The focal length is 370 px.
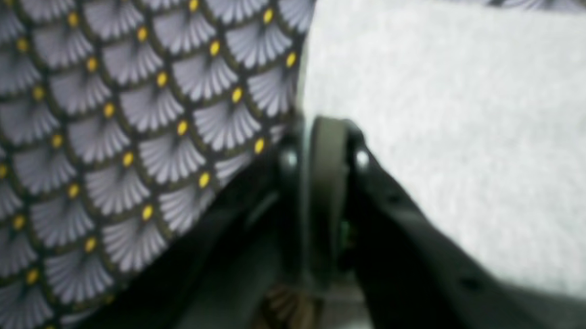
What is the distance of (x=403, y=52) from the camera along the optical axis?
0.140m

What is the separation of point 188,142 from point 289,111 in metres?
0.047

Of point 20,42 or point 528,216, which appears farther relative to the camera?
point 20,42

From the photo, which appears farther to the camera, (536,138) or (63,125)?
(63,125)

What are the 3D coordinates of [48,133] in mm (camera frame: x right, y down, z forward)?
(-113, -14, 177)

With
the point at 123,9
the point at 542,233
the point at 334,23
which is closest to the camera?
the point at 542,233

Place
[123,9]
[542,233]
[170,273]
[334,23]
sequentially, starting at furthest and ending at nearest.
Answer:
[123,9] > [334,23] > [542,233] > [170,273]

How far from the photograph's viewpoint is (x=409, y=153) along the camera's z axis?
0.433ft

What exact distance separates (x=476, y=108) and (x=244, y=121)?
0.092 m

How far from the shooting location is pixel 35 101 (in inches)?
7.15

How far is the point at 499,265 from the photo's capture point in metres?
0.119

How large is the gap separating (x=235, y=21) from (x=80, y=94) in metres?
0.081

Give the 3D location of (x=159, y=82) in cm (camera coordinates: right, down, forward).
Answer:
(-6.1, -3.8, 17.1)

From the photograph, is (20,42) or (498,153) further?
(20,42)

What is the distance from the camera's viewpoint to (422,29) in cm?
14.1

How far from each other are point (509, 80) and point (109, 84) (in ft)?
0.561

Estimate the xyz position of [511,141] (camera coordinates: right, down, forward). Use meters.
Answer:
(0.078, -0.008, 0.127)

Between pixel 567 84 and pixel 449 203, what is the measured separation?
60mm

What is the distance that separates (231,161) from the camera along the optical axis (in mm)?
157

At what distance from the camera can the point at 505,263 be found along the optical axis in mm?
119

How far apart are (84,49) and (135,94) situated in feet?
0.127

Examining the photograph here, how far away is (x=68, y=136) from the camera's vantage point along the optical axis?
0.572 ft

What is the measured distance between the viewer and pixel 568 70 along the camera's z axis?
126mm
